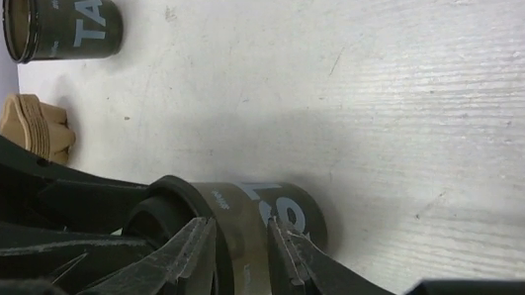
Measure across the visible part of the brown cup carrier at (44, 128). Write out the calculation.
True size: about 10.3 cm
Endpoints: (3, 109), (73, 143)
Apparent size = sqrt((73 - 3)^2 + (143 - 109)^2) = 78 px
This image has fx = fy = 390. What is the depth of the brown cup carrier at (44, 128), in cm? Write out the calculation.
Depth = focal length * true size / apparent size = 390 * 10.3 / 78 = 51.5 cm
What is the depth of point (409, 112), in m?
0.209
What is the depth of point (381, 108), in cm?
22.0
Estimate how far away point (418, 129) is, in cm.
20.6
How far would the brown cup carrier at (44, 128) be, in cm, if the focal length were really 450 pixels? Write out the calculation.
Depth = focal length * true size / apparent size = 450 * 10.3 / 78 = 59.4 cm
